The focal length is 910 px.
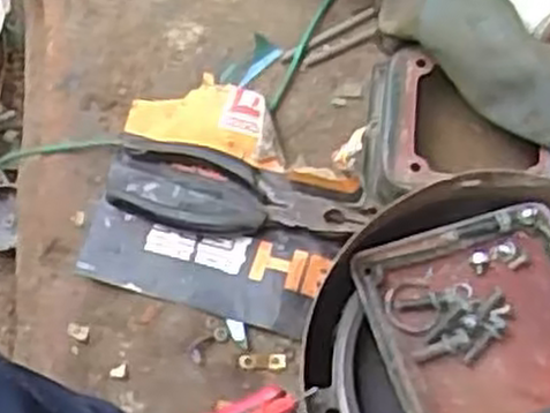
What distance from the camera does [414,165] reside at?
20.90 inches

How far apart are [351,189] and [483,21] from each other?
0.407 feet

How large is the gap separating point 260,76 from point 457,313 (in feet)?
0.731

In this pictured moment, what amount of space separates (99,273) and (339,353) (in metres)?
0.173

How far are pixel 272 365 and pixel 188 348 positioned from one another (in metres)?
0.051

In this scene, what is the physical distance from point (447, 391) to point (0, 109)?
0.487 meters

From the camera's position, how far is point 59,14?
65.4cm

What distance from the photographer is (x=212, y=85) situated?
596 mm

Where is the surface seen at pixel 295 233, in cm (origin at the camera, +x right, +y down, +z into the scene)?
(1.2, 1.6, 55.7)

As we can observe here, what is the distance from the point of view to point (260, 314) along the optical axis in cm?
54.7

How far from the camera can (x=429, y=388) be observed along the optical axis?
458 mm

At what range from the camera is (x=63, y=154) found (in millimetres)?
605

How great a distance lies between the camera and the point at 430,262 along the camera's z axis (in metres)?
0.488

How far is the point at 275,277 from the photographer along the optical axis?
1.821ft

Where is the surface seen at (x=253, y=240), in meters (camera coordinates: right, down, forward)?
(-0.014, 0.021, 0.560)

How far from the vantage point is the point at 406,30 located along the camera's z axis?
54.3cm

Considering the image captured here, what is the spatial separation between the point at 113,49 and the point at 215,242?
168 mm

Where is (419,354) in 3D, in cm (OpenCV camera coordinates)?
(7.1, 7.4, 46.3)
